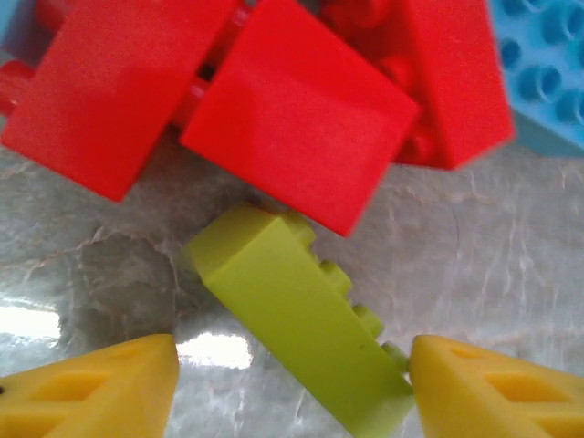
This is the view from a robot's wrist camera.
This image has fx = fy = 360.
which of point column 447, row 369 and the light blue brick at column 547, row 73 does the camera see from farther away the light blue brick at column 547, row 73
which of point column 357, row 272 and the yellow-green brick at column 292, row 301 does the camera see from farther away point column 357, row 272
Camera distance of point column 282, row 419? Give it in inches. The depth is 4.6 in.
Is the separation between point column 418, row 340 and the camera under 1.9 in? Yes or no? no
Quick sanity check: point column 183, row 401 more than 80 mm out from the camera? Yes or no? yes
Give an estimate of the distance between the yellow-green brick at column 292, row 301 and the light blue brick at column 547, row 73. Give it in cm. ~9.3 cm
